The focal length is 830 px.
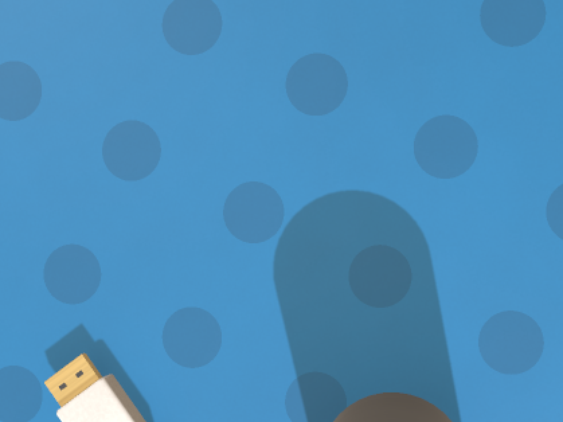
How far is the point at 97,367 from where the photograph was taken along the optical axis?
0.795 ft

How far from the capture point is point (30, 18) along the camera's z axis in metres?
0.249

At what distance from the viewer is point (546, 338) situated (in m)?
0.224

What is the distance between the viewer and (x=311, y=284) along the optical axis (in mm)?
234

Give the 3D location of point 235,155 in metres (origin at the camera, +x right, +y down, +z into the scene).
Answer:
(-0.013, -0.016, 0.239)

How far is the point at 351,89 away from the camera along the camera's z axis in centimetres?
23.4

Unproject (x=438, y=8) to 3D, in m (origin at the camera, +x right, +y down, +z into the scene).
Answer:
(0.043, -0.056, 0.232)

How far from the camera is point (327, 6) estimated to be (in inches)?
9.30

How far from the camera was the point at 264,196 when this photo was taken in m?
0.237

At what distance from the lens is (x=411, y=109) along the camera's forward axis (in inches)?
9.12

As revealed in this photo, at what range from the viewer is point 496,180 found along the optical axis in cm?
22.7
